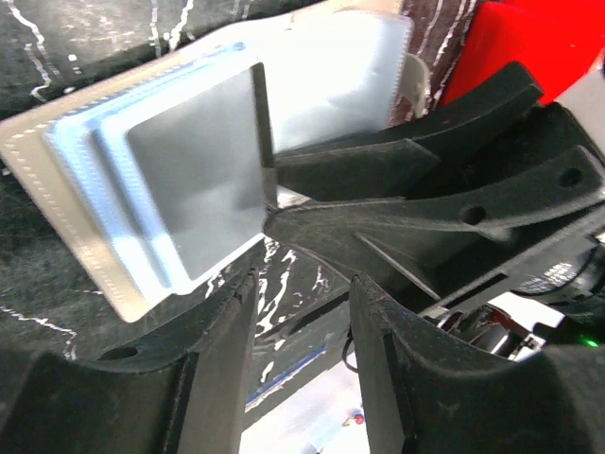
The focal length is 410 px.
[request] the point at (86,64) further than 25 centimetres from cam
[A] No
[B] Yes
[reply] A
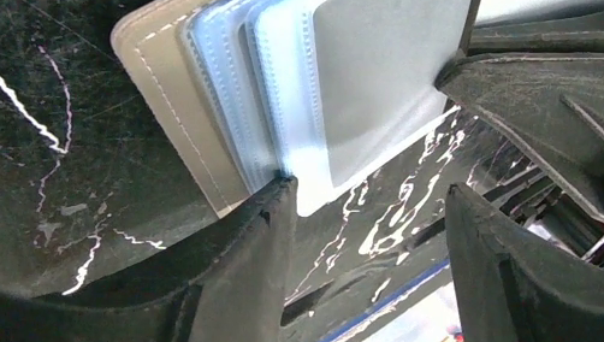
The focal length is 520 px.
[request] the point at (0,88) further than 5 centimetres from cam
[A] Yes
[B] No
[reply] A
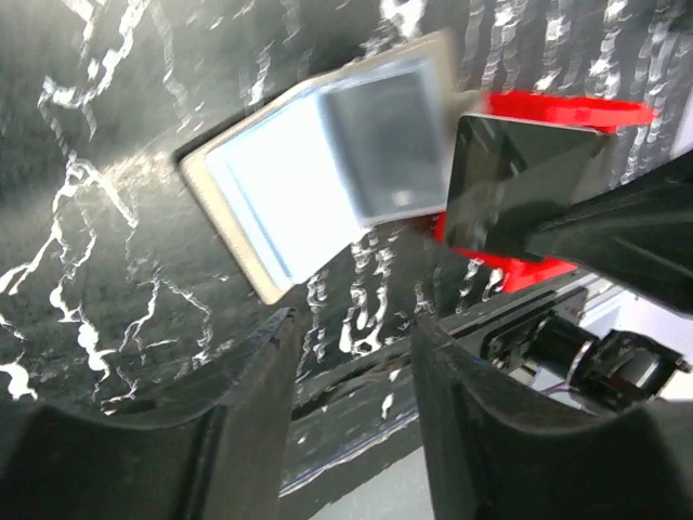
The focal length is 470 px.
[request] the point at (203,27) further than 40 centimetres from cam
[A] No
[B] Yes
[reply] A
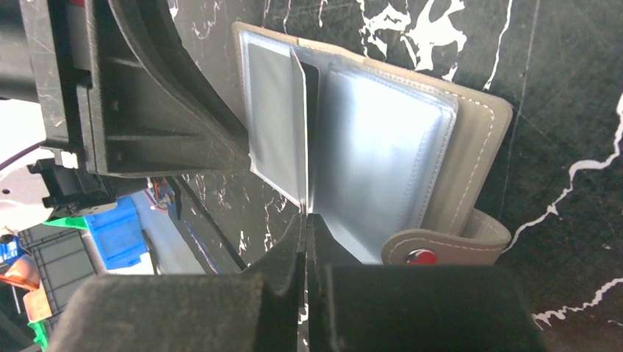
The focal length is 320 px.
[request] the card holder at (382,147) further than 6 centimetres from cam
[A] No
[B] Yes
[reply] B
